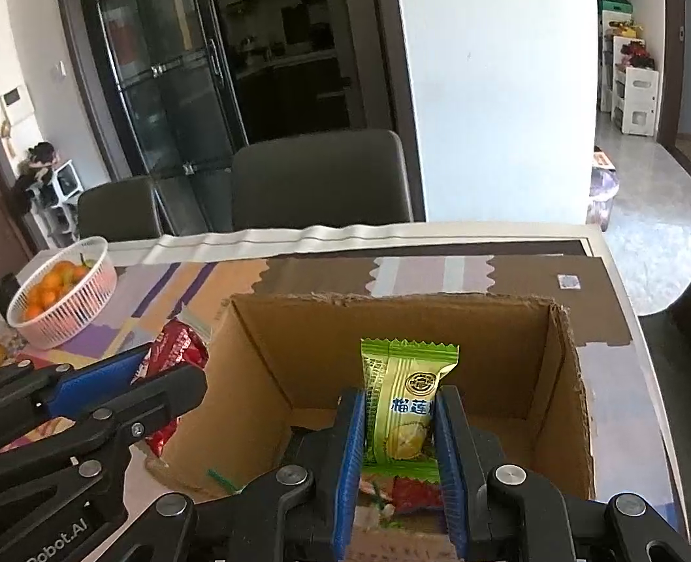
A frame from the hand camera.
Operator: Find the depth of the spot at pixel 689,180. Use centimetres. Number only.
Robot: 194
Operator: If you stretched a string from the spot at pixel 296,87 straight to the spot at pixel 689,180, how long would it be? Use centimetres. Number only.
Robot: 320
Operator: Judging from the image, how far is the spot at pixel 228,399 from the spot at pixel 123,128? Use centimetres. Number only.
Robot: 197
